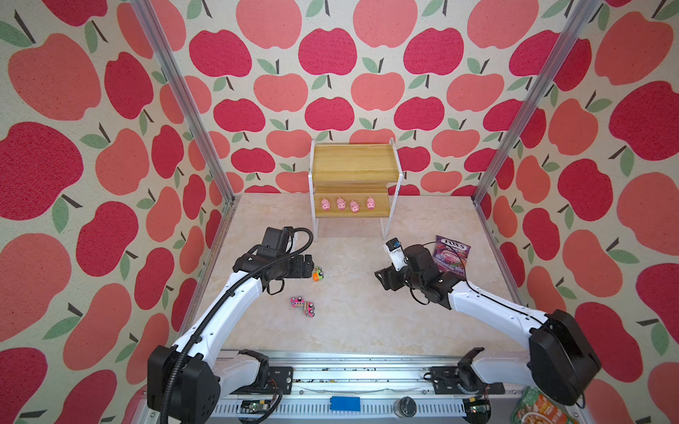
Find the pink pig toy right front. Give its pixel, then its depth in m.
(341, 203), 0.959 m
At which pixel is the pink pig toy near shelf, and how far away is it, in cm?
(371, 202), 96.3 cm
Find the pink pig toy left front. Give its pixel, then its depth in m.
(325, 204), 0.958 m
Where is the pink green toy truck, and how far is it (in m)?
(309, 307), 0.874 m
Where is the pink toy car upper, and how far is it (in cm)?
(298, 302), 88.2 cm
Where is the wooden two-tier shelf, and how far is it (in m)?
(357, 180), 0.823 m
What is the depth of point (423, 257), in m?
0.659
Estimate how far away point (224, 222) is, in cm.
120.6
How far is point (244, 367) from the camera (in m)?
0.592
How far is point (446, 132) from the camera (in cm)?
102.9
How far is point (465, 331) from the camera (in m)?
0.845
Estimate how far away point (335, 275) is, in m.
0.973
